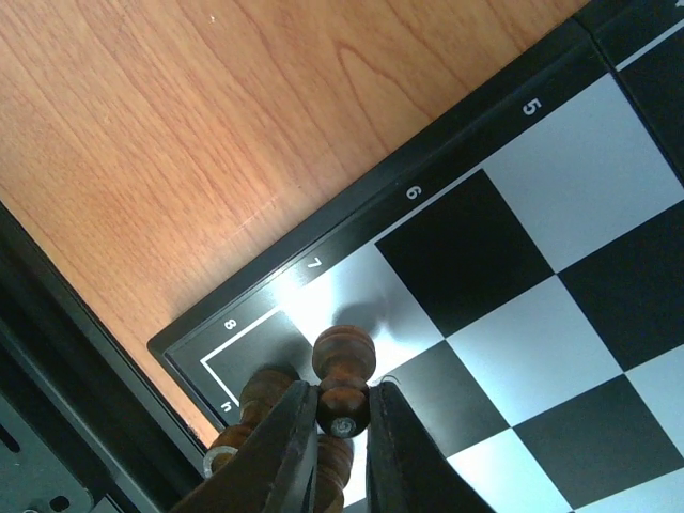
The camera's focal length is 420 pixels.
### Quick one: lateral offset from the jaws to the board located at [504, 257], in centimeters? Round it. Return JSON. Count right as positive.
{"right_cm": 4}

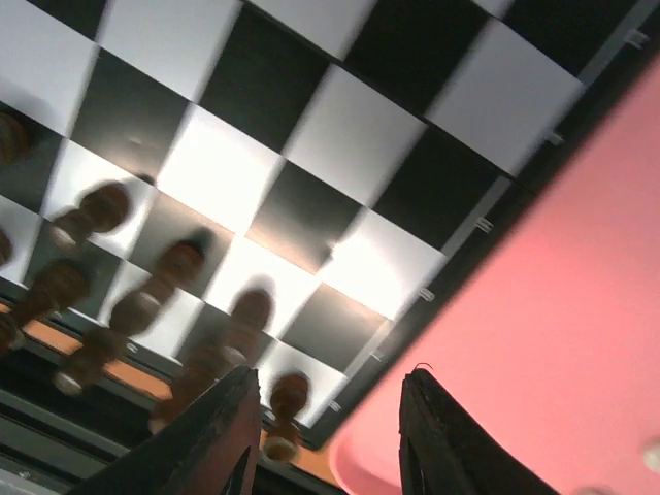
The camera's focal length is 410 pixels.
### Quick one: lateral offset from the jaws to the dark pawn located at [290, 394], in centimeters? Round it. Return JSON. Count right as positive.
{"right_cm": -2}

